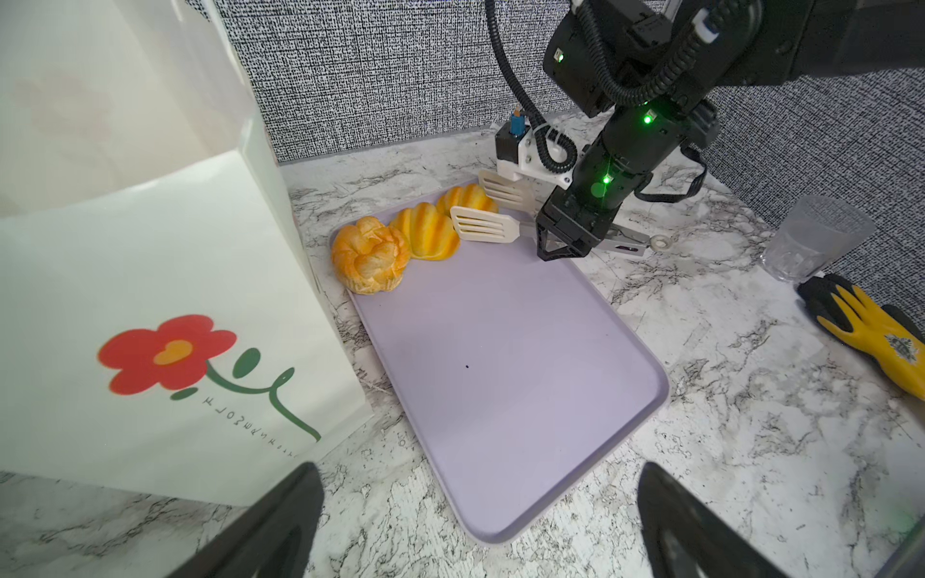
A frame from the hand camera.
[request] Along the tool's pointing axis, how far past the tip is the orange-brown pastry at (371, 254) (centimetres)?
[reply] 27.1
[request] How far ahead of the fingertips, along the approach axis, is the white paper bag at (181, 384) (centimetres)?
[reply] 3.9
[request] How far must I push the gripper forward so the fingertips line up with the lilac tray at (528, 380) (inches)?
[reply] 8.1
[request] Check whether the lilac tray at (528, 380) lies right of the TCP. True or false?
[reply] true
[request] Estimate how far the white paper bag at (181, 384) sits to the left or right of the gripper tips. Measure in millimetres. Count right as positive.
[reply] -119
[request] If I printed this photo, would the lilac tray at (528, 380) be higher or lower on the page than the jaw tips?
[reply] higher
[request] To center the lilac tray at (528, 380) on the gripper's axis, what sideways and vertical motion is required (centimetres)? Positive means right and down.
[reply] 5.9, 14.4
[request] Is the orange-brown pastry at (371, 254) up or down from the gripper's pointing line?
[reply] down
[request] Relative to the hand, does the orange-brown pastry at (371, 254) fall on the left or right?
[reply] left
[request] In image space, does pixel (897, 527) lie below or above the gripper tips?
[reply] below
